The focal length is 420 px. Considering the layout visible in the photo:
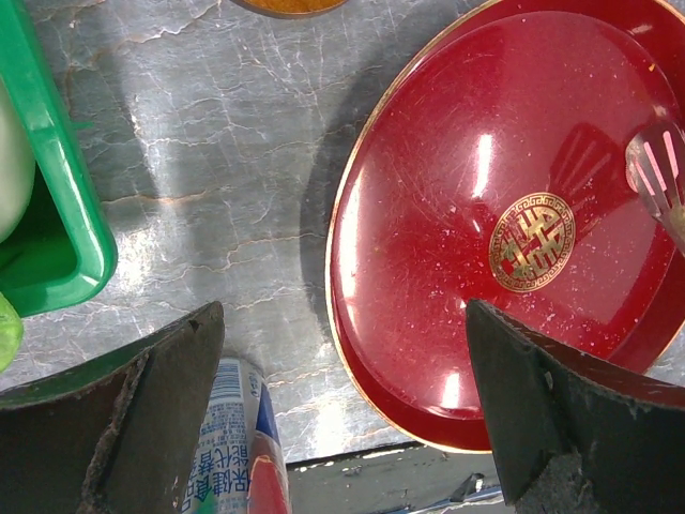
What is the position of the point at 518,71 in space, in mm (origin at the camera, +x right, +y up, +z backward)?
(99, 109, -243)

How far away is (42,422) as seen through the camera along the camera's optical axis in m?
0.063

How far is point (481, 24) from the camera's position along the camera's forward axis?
22.4cm

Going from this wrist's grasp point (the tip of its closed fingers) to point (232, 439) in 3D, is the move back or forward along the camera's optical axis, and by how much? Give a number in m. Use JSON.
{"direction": "forward", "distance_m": 0.030}

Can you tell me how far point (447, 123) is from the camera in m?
0.240

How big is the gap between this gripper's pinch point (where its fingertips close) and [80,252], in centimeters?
9.8

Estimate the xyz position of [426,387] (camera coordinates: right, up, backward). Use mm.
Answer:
(55, -91, -294)

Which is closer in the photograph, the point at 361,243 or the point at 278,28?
the point at 278,28

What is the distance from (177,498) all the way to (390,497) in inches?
9.95

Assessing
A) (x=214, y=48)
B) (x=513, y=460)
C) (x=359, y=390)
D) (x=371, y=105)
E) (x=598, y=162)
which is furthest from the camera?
(x=598, y=162)

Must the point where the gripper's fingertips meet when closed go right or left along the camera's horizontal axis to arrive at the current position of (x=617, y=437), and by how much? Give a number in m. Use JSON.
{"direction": "right", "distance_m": 0.044}

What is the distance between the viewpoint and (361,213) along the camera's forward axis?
24.0 centimetres

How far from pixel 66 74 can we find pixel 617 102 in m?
0.313

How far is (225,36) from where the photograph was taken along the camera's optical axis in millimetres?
198

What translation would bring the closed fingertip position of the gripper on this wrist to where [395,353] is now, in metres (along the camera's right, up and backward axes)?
(0.033, -0.043, -0.128)

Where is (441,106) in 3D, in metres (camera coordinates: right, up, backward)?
(0.052, 0.086, -0.236)

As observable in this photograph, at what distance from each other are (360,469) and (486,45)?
0.950 feet

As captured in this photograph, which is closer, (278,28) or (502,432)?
(502,432)

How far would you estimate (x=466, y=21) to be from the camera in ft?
0.672

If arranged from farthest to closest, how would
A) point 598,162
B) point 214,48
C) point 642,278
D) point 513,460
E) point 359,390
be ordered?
point 642,278 → point 598,162 → point 359,390 → point 214,48 → point 513,460

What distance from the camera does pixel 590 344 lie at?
0.331m

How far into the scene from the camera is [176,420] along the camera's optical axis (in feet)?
0.360

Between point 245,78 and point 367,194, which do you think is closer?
point 245,78

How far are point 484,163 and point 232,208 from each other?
15.1 cm

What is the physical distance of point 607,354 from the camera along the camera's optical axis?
34.1 cm

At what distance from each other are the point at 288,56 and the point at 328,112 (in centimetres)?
3.4

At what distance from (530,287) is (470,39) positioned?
167 millimetres
